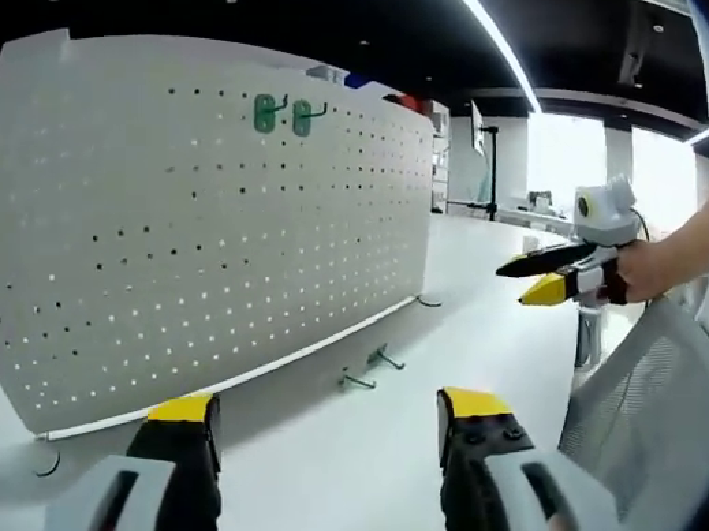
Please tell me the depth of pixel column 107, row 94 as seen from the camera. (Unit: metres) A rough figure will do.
approx. 0.15 meters
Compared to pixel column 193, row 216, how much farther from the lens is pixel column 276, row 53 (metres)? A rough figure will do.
approx. 2.22 meters
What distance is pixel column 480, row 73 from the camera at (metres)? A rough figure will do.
approx. 3.46 meters
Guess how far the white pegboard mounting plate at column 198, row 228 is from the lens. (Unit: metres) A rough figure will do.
approx. 0.25 meters
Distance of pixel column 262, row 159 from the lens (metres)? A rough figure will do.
approx. 0.28 meters
